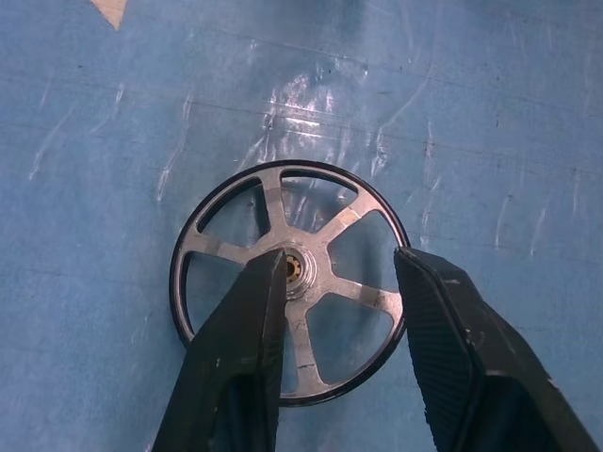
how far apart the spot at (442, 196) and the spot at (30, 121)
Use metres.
Roughly 0.172 m.

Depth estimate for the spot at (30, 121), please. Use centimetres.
Somewhere near 14.1 cm.

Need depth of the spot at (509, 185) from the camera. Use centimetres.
Depth: 17.6 cm.

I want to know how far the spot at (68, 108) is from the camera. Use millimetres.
Looks like 144 mm.

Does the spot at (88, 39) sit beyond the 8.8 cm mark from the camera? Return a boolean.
true

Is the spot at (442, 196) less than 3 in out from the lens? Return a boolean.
false

